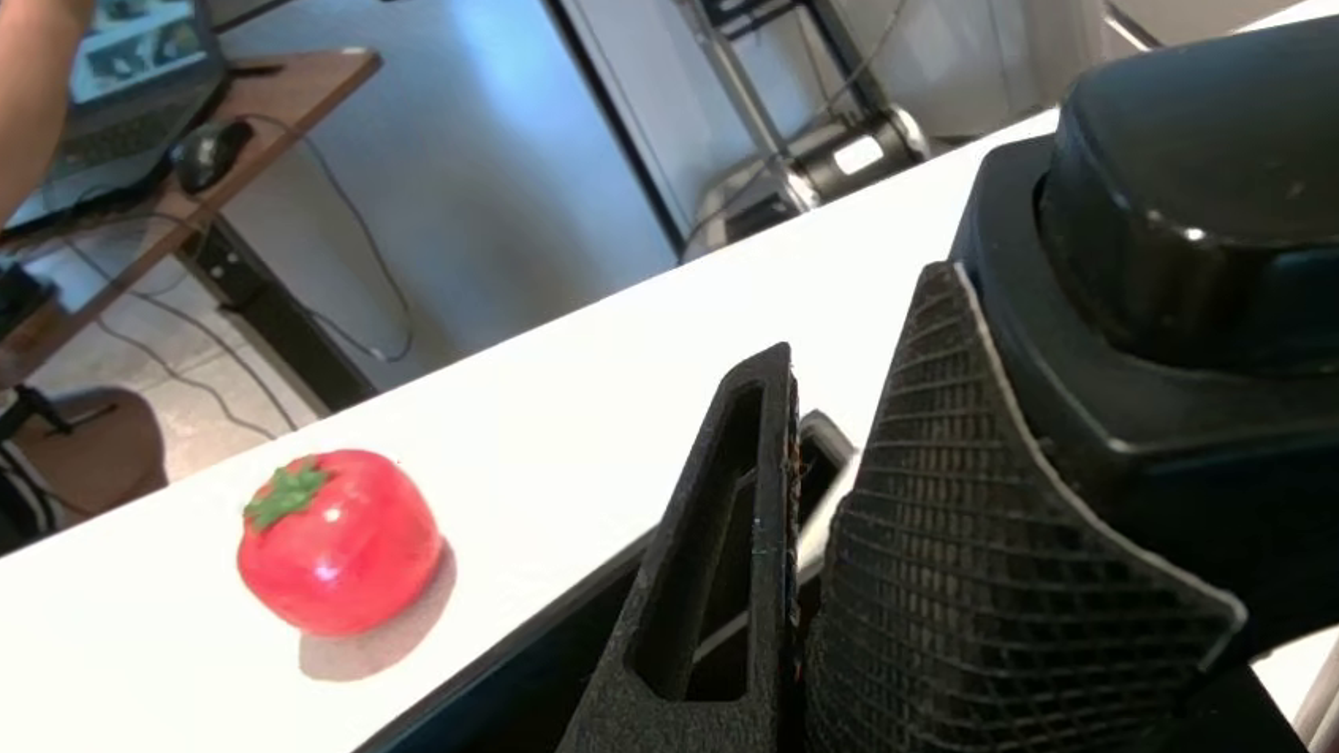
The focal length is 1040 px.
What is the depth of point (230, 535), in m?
0.507
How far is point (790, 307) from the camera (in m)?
0.490
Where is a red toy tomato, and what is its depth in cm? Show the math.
Pixel: (336, 544)
Opposite edges: (271, 610), (406, 475)
Span in pixels = √((406 - 271)² + (610 - 475)²) = 191 px
Real span ≈ 7.3 cm
Distance = focal length · real span / span in pixels = 1040 · 7.3 / 191 = 39.7 cm
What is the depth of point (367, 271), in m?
1.594
